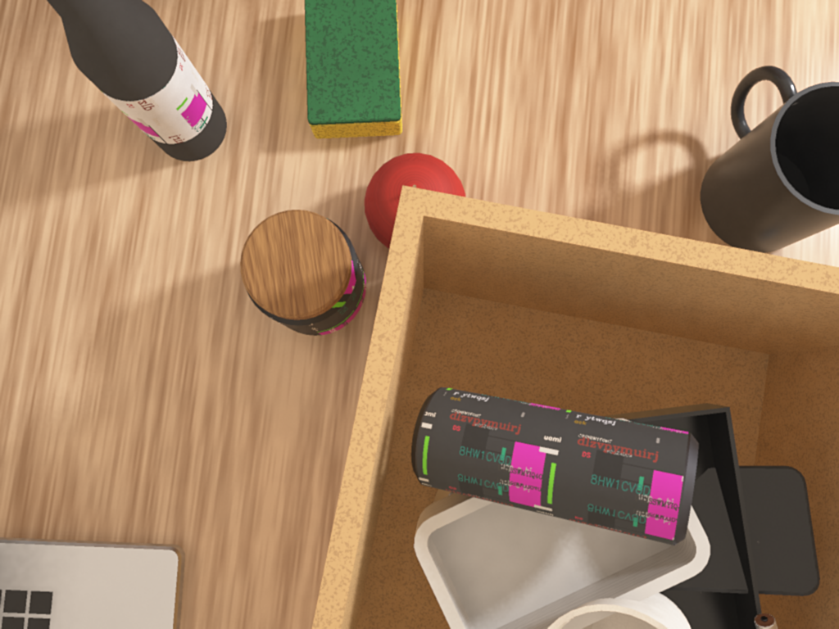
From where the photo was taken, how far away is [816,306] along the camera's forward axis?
1.190ft

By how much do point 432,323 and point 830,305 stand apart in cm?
27.8

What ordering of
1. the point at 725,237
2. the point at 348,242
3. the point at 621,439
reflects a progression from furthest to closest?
the point at 725,237, the point at 348,242, the point at 621,439

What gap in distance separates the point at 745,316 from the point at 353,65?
33.7 centimetres

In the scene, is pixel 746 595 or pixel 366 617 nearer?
pixel 746 595

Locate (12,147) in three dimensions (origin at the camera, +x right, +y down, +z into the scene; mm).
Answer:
(-334, -137, 571)

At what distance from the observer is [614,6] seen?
0.582 metres

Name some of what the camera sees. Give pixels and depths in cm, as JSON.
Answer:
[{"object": "mug", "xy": [755, 178], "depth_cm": 47.1}]

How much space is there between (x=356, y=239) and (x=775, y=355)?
337 mm

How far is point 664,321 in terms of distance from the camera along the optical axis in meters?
0.490

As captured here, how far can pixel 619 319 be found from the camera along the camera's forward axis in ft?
1.707

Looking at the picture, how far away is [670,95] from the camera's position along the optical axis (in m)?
0.572

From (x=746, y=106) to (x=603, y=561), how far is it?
1.297 ft

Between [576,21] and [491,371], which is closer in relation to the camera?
[491,371]

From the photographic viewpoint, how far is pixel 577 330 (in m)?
0.546

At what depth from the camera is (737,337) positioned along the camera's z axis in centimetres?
49.8

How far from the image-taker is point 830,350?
0.460 m

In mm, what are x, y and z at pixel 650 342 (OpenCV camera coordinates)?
(180, 22, 544)
